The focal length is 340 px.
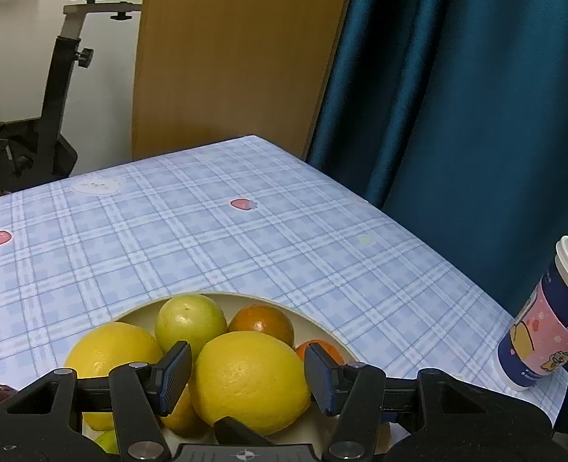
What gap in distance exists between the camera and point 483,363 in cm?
26.9

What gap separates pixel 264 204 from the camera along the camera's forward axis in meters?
0.393

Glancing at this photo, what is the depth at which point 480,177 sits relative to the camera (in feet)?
1.265

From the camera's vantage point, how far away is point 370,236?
39.4 cm

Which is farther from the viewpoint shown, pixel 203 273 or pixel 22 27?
pixel 22 27

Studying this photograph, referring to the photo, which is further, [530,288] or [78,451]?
[530,288]

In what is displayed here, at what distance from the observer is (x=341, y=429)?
0.208 feet

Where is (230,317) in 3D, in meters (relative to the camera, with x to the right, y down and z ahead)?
(-0.036, 0.058, 0.225)

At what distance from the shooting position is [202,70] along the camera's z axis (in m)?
0.492

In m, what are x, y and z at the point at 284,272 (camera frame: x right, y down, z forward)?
(0.000, 0.037, 0.306)

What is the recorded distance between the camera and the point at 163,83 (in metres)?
0.489

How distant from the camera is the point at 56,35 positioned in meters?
0.799

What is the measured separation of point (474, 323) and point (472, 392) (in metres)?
0.289

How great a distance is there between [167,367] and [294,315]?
131 mm

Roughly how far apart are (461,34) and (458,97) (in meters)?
0.086

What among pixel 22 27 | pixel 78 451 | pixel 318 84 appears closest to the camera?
pixel 78 451

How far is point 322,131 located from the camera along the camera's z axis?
1.978ft

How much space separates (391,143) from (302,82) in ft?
0.585

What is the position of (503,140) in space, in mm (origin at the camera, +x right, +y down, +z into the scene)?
(271, -117, 347)

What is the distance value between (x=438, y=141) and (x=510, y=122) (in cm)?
11.0

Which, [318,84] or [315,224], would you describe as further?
[318,84]

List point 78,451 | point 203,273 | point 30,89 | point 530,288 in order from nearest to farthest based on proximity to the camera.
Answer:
point 78,451 → point 203,273 → point 530,288 → point 30,89

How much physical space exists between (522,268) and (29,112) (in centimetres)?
139.7
